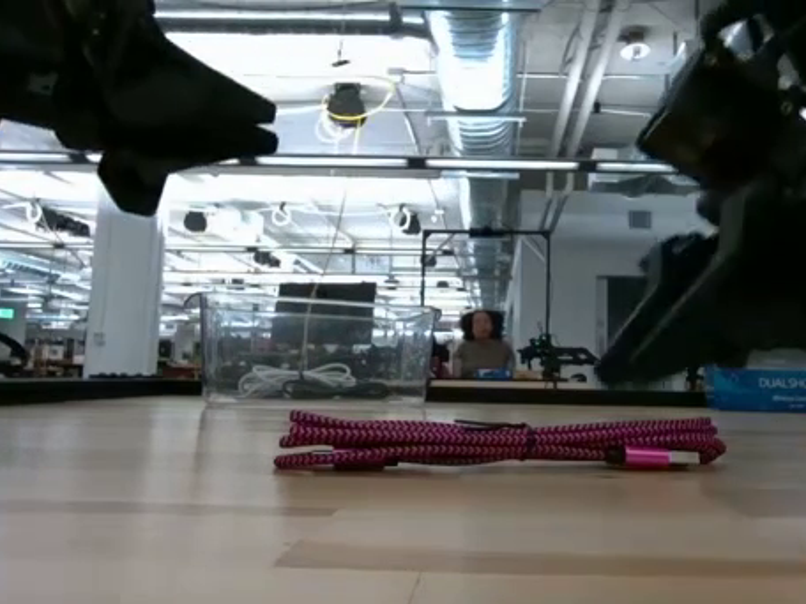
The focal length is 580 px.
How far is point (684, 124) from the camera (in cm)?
24.5
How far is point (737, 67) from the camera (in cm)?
21.6
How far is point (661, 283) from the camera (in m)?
0.280
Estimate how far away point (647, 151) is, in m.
0.277
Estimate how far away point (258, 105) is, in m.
0.310
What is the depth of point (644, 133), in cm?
26.4
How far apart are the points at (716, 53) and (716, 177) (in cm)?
5.8
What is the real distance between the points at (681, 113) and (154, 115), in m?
0.251
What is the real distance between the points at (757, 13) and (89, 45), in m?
0.306
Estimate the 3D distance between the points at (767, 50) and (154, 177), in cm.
32.6
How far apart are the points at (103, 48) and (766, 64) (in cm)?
28.6
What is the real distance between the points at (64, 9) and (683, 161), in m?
0.283
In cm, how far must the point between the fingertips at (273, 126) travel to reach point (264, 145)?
1.4
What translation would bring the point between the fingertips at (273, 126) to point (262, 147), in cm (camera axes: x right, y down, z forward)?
-0.9, 1.0, 0.8
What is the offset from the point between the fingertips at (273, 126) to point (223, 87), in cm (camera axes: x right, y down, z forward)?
-1.6, -1.2, -2.6
